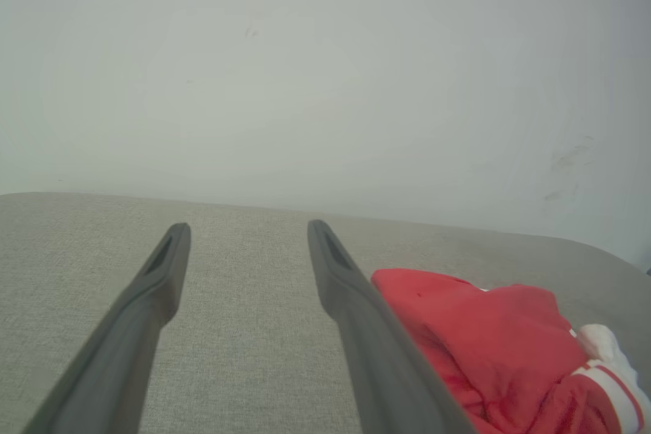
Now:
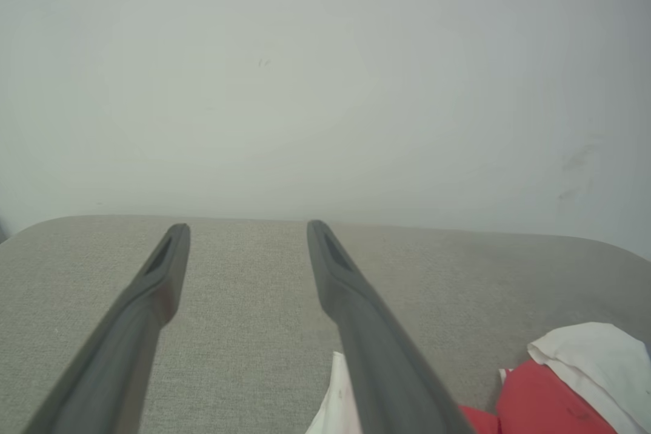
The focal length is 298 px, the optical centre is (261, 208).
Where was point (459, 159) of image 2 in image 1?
[450, 152]
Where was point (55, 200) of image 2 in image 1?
[10, 174]
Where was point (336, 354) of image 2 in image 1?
[321, 364]
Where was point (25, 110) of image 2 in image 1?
out of view
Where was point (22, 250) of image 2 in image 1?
out of view
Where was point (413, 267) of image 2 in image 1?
[404, 263]
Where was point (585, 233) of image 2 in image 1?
[565, 234]
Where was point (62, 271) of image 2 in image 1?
[0, 255]
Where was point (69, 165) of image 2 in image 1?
[26, 135]
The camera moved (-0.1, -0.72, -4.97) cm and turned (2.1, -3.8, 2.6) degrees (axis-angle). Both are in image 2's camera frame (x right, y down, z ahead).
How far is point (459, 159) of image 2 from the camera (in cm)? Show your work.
Match in image 1: (450, 152)
Lens distortion: small
With the camera's turn undone = (450, 152) rotated by (-2.1, 3.8, -2.6) degrees = (475, 152)
Parallax in x = 475 - 459 = 16 px
Pixels from centre = 475 - 261 = 214 px
Depth = (focal length * move right - pixels from centre * move ahead) / parallax = (298 * (-0.1) - 214 * (-4.97)) / 16 = (-29.8 - (-1063.58)) / 16 = 1033.78 / 16 = 64.6 cm
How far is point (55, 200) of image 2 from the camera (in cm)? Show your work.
Match in image 1: (10, 174)
Lens distortion: too large to triangulate
Depth by eye ≈ 70.8 cm
